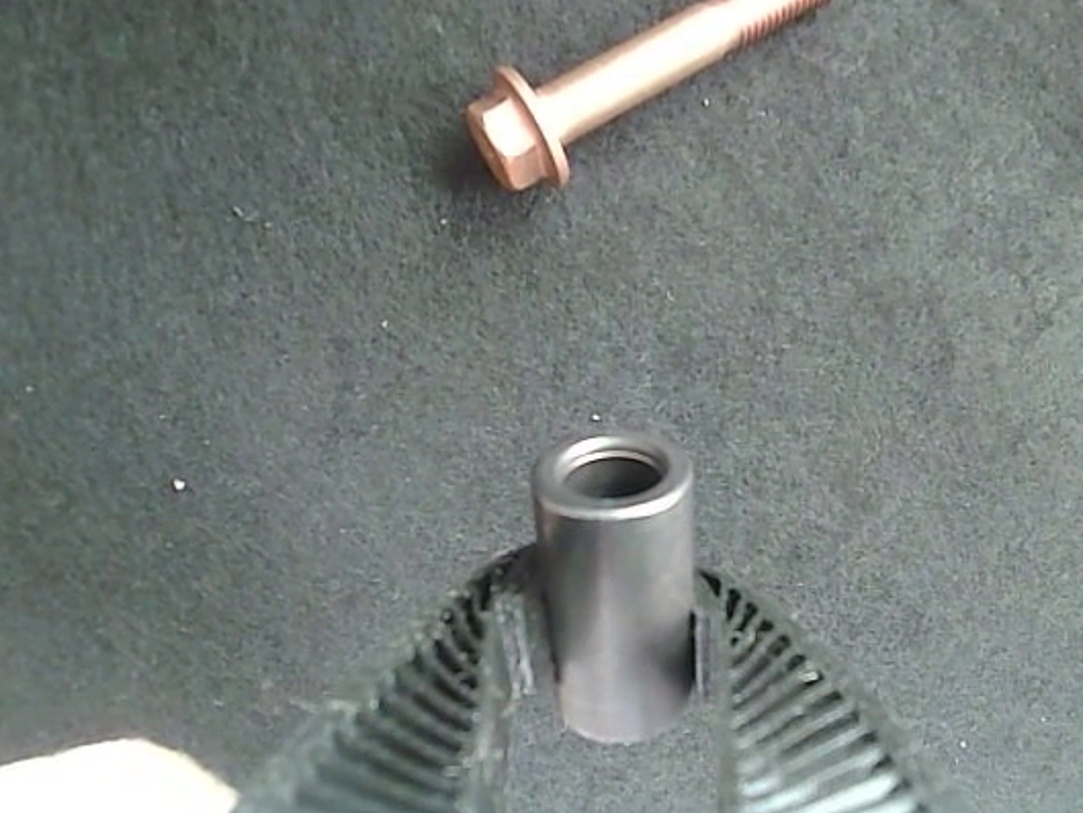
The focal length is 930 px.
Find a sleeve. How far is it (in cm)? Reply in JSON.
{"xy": [613, 553], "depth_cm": 10.6}
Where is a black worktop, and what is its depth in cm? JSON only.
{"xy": [1020, 367], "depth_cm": 19.9}
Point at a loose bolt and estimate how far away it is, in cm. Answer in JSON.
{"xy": [652, 62], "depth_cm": 16.0}
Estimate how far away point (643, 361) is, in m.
0.18
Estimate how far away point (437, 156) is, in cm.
16.6
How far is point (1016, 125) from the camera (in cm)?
19.0
